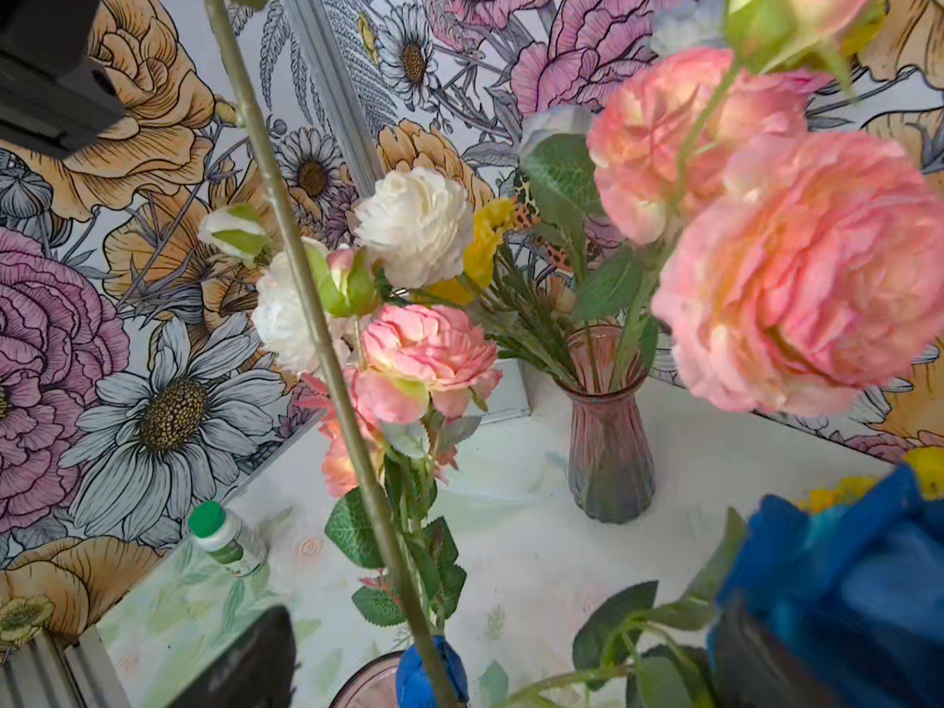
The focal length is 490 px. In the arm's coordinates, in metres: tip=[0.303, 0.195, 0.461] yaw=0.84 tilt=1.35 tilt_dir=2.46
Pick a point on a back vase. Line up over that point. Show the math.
Back vase: pixel (610, 433)
Going straight down, the gripper lands: below the picture
Gap right in the picture ~ 0.043 m
Gap up in the picture ~ 0.299 m
Picture right, in the arm's axes = (cos(yaw), sin(yaw)) = (cos(0.84), sin(0.84)) = (0.667, 0.745)
Picture up, in the arm's axes = (-sin(yaw), cos(yaw)) = (-0.745, 0.667)
Move = gap right * picture right + gap up * picture up = 0.043 * (0.667, 0.745) + 0.299 * (-0.745, 0.667) = (-0.194, 0.231) m
Goal = tip + move = (0.303, 0.195) + (-0.194, 0.231) = (0.109, 0.426) m
Length of the move = sqrt((-0.194)**2 + 0.231**2) = 0.302 m
Lined up already (within 0.02 m)? 0.302 >= 0.02, so no
